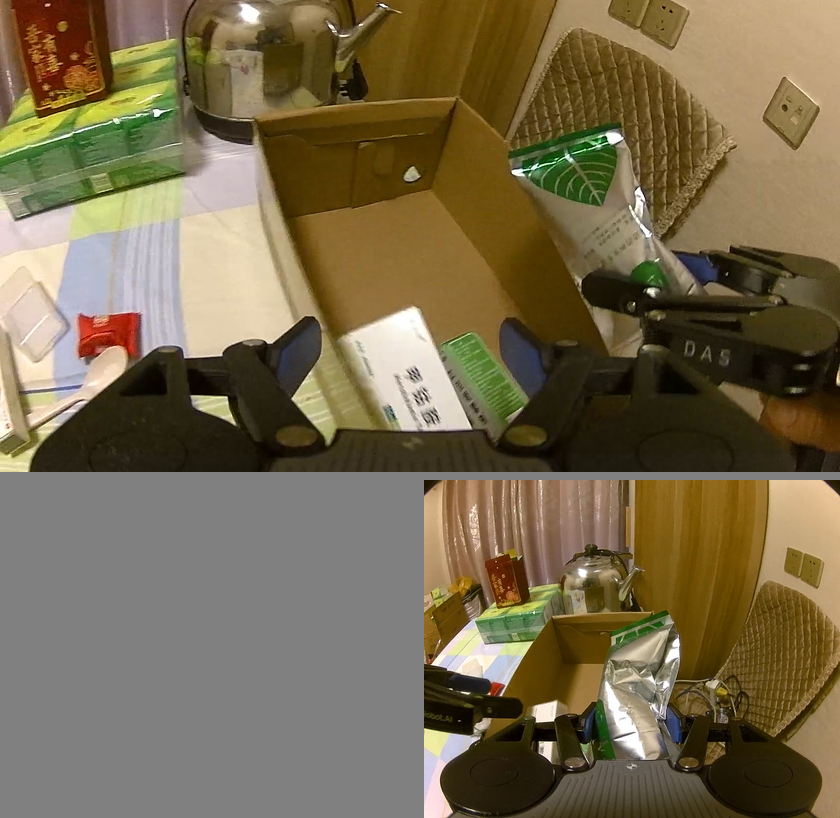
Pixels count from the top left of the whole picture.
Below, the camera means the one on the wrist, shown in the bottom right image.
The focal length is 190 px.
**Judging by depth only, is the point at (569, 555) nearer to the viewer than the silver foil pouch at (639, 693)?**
No.

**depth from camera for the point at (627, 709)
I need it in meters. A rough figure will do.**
Approximately 0.11 m.

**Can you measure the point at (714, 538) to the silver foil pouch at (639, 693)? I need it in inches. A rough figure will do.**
Approximately 26 in.

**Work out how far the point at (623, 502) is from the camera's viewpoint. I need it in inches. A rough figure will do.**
Approximately 41 in.

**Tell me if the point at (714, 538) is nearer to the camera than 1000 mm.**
Yes.

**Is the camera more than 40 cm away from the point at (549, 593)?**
Yes.

